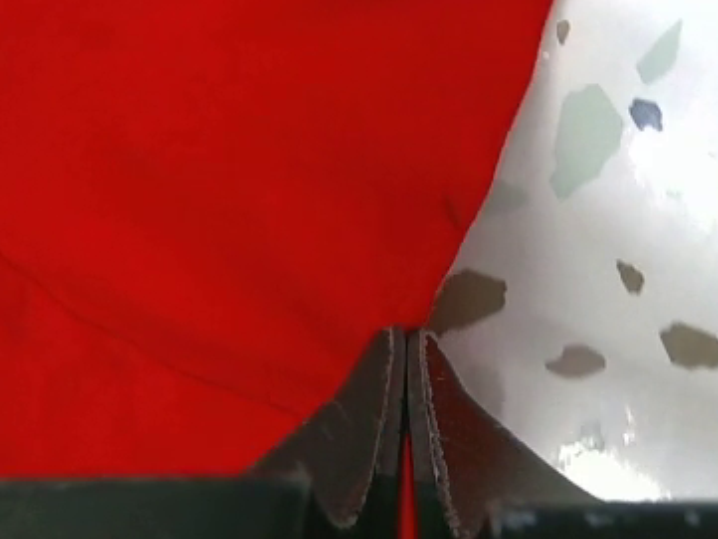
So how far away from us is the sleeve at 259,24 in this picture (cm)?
roughly 19.3 cm
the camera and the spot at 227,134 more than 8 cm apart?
yes
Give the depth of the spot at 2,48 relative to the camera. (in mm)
roughly 214 mm
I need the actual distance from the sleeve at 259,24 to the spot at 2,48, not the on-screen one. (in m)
roughly 0.074 m
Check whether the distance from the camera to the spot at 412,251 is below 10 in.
yes
